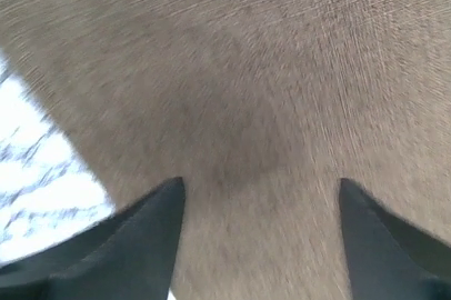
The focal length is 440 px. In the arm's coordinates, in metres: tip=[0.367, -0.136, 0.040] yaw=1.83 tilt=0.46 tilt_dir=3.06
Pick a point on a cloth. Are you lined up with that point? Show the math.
Cloth: at (261, 30)
Spot straight below the gripper: (252, 155)
Gap right in the picture ≈ 0.004 m
Gap up in the picture ≈ 0.050 m
Picture right, in the arm's axes = (cos(yaw), sin(yaw)) = (cos(1.83), sin(1.83)) = (-0.256, 0.967)
Picture up, in the arm's axes = (-sin(yaw), cos(yaw)) = (-0.967, -0.256)
Move = gap right × picture right + gap up × picture up = 0.004 × (-0.256, 0.967) + 0.050 × (-0.967, -0.256) = (-0.049, -0.009) m
New position = tip + move = (0.367, -0.136) + (-0.049, -0.009) = (0.318, -0.145) m
Length of the move = √((-0.049)² + (-0.009)²) = 0.050 m
Lined up (within 0.02 m)? 0.050 ≥ 0.02, so no
